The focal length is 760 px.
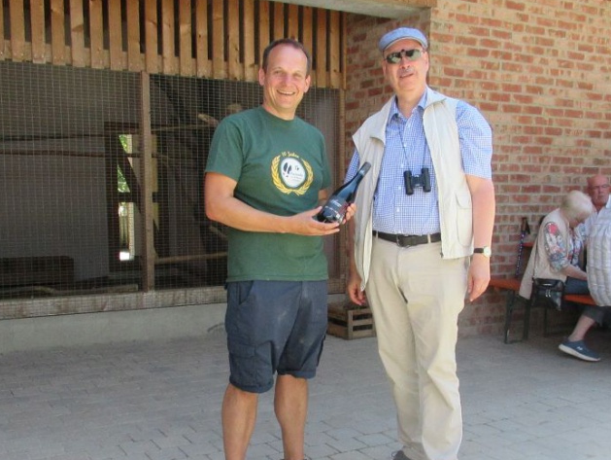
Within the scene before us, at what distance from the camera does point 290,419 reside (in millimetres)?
3415

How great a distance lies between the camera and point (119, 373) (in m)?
5.62

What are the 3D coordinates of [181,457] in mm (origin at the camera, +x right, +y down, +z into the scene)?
(-647, 1184, 3915)

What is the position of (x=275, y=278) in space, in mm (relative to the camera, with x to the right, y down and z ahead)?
(-123, 202, 3132)

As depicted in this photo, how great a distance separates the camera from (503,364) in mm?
5964

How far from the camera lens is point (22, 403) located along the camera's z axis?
4887mm

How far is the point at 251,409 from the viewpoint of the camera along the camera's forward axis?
10.6 feet

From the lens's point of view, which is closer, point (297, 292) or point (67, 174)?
point (297, 292)

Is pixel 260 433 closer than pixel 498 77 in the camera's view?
Yes

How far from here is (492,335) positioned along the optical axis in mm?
7070

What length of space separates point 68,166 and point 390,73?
496 centimetres

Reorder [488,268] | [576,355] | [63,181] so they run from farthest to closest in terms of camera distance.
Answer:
[63,181] > [576,355] > [488,268]

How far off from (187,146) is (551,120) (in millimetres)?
3463

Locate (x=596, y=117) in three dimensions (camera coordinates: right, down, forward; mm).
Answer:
(2913, -1124, 7556)

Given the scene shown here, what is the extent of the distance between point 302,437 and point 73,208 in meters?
4.28

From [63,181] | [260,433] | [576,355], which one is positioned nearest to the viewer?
[260,433]

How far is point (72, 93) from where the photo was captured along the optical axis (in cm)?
694

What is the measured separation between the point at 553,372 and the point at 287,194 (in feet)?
11.3

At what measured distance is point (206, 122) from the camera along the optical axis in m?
7.13

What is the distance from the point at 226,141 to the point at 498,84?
450 centimetres

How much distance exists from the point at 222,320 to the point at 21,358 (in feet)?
6.08

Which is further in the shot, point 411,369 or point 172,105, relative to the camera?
point 172,105

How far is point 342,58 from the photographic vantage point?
7.57 m
